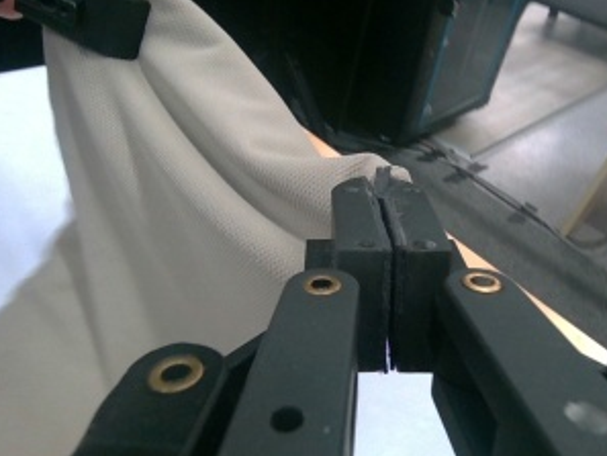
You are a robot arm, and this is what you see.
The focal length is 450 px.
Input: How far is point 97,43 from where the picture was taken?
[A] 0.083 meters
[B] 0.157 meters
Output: B
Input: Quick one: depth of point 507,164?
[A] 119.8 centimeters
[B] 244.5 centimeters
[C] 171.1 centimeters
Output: C
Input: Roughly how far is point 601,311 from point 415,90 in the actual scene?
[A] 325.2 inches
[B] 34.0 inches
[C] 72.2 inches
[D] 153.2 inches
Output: B
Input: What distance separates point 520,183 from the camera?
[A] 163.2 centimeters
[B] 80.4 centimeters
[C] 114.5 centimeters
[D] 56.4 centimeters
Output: A
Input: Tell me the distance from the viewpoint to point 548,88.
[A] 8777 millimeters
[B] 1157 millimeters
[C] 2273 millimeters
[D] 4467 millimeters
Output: C
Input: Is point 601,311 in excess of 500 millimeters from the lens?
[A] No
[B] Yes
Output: B
